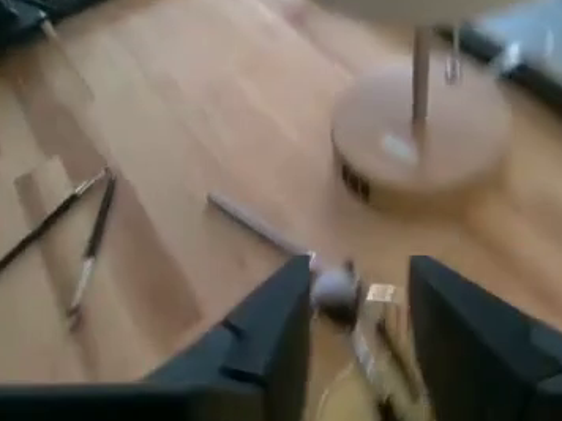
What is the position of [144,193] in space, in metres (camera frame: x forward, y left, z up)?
(0.438, 0.113, 0.015)

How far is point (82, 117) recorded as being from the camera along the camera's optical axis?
512 mm

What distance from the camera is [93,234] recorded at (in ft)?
1.37

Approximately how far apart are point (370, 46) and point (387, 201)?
0.20 meters

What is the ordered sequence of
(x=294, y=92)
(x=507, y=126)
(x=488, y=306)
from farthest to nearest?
(x=294, y=92), (x=507, y=126), (x=488, y=306)

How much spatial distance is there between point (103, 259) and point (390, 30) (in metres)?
0.34

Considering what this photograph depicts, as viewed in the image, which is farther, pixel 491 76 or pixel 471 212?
pixel 491 76

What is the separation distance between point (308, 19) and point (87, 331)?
373 mm

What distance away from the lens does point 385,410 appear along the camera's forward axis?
29.9cm

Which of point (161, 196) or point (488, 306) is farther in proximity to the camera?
point (161, 196)

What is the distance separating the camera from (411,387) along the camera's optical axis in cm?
30.2

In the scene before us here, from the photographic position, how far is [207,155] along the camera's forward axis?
0.45 metres

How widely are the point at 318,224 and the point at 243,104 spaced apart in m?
0.16

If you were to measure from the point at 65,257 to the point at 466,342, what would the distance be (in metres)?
0.39

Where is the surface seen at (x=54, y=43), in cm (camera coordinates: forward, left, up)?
(59.8, 25.9, 19.3)

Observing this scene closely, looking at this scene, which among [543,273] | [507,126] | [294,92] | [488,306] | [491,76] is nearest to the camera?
[488,306]

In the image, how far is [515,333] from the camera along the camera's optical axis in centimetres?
7.0

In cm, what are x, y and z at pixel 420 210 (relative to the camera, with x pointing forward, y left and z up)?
(36.5, -10.1, 0.0)

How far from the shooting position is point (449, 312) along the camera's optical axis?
80 mm

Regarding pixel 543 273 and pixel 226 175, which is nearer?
pixel 543 273

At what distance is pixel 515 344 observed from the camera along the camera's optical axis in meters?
0.07

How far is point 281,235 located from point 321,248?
0.03m

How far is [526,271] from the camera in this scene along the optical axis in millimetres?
329
